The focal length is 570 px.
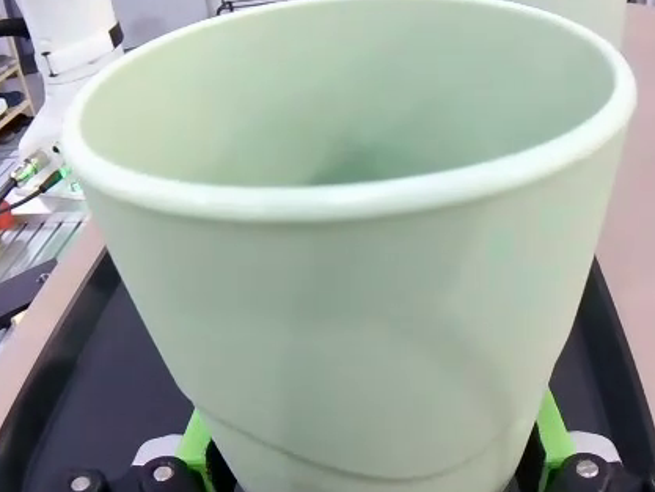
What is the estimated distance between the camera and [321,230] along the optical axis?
0.170 ft

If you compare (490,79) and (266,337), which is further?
(490,79)

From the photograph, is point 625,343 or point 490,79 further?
point 625,343

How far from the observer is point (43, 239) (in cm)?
61.8

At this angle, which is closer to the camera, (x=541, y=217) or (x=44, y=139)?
(x=541, y=217)

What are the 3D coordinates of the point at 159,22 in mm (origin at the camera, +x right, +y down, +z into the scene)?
(-1280, -1659, 3942)

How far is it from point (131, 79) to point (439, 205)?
0.210 feet

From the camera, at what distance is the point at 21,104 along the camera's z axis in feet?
10.23

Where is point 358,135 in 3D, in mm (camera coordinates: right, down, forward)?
(7, -23, 120)

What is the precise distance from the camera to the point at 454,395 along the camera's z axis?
70 mm

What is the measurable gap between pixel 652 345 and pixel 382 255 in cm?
22.6

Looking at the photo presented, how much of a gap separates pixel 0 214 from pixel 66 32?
0.745 feet

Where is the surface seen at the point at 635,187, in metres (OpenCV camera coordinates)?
(0.194, -0.036, 0.323)

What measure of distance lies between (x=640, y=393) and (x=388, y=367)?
17.1 cm

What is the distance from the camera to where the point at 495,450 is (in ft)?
0.28

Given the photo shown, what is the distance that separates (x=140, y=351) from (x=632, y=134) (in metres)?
0.36

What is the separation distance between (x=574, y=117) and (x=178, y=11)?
4320 millimetres

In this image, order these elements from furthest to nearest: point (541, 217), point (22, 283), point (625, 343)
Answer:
point (22, 283) > point (625, 343) > point (541, 217)

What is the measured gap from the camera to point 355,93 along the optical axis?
115 mm

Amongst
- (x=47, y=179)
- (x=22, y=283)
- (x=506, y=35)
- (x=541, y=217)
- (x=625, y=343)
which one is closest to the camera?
(x=541, y=217)

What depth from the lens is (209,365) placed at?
0.234ft

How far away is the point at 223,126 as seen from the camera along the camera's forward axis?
0.361 ft

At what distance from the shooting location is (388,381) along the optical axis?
2.57 inches
